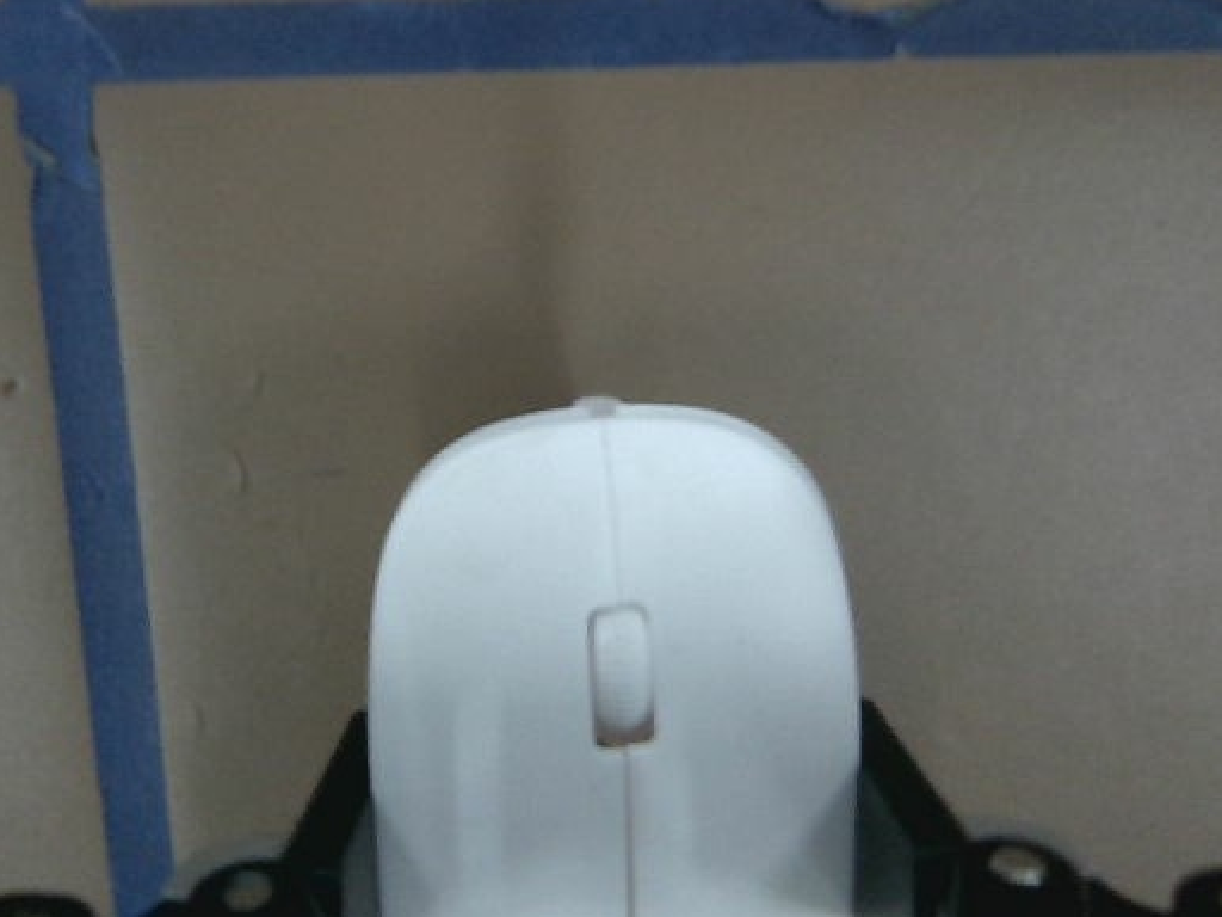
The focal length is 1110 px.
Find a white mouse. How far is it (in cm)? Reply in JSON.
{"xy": [612, 703], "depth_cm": 14.1}
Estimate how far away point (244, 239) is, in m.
0.18
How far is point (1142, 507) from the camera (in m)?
0.19
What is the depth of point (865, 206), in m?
0.18
